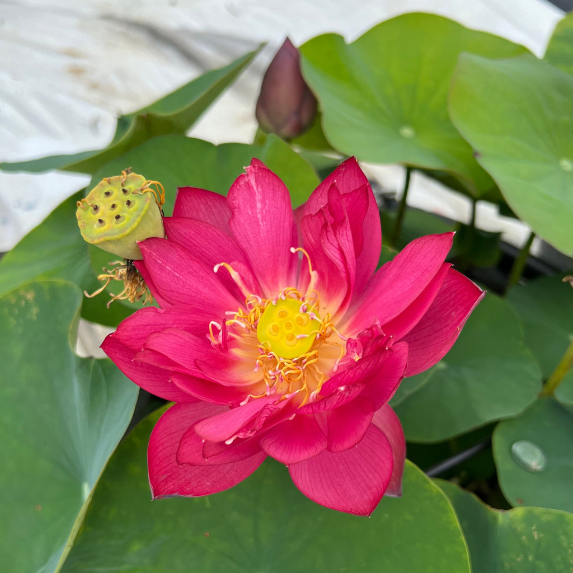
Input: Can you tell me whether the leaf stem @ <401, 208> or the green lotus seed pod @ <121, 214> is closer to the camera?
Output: green lotus seed pod
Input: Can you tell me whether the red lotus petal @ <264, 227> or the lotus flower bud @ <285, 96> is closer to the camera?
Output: red lotus petal
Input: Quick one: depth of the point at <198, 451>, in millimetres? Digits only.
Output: 270
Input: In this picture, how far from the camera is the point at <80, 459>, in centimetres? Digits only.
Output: 32.4
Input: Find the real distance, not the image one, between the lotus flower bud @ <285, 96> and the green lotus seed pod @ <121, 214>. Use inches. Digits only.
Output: 6.2
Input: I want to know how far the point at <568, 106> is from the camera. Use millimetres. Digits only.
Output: 396
